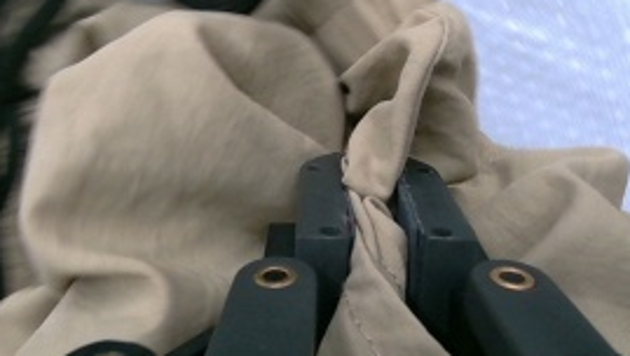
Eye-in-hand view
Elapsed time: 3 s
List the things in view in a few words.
Beige cloth, black gripper jaws, pale bluish surface

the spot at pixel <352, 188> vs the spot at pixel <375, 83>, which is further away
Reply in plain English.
The more distant is the spot at pixel <375, 83>.

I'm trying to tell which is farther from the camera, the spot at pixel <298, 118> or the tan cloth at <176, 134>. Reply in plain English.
The more distant is the spot at pixel <298, 118>.

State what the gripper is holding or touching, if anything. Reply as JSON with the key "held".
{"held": "a fold of beige cloth"}

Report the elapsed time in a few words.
3 s

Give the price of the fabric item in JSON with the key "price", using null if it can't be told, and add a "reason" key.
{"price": null, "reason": "can't tell the price from the photo"}

